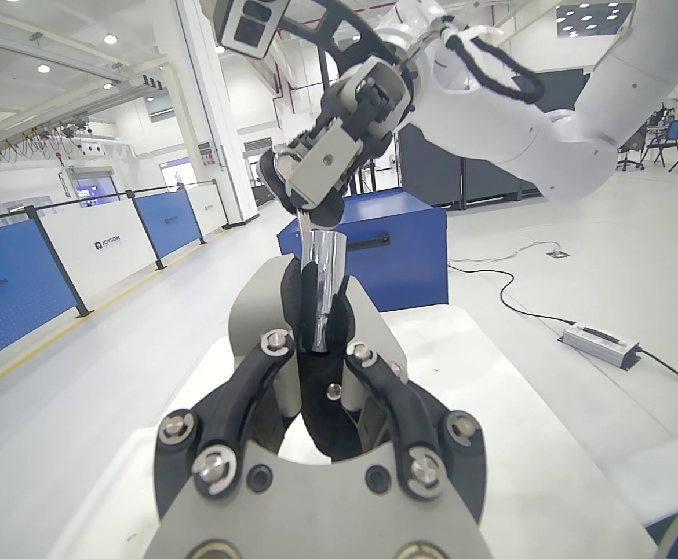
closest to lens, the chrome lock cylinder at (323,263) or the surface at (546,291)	The chrome lock cylinder at (323,263).
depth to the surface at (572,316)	151 cm.
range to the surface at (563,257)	219 cm.
